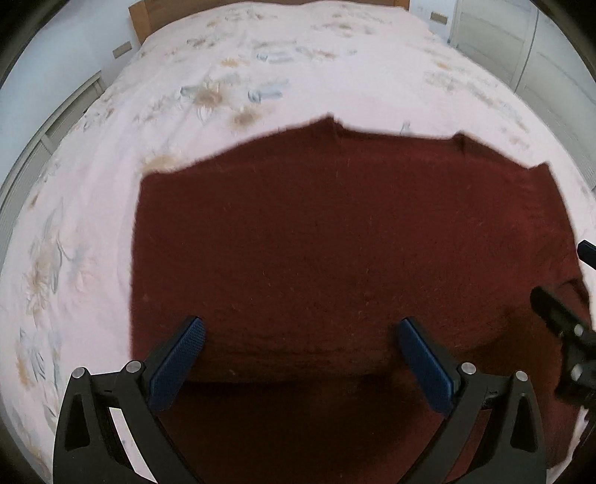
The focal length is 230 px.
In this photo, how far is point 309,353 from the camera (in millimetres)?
117

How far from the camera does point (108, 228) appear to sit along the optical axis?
0.583ft

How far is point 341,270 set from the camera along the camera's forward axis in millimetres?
135

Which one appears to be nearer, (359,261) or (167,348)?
(167,348)

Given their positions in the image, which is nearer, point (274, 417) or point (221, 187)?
point (274, 417)

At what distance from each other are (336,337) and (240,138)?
0.693 ft

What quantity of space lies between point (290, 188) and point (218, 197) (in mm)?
53

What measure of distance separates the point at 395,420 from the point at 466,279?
0.346ft

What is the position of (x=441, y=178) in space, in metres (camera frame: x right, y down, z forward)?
(0.118, -0.061, 0.158)

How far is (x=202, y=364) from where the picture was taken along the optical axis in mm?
114

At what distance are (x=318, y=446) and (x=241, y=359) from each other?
70 mm

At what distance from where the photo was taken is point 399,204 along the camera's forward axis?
0.15 m

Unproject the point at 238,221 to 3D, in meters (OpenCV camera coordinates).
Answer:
(-0.041, -0.020, 0.149)

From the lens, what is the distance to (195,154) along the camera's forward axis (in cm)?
21.1

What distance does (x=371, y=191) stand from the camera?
0.505 ft

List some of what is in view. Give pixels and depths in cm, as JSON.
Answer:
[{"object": "dark red sweater", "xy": [335, 242], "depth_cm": 14.1}, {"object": "floral bedspread", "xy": [260, 75], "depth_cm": 30.4}]

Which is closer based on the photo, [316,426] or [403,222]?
[316,426]

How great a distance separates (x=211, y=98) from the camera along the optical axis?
0.28m
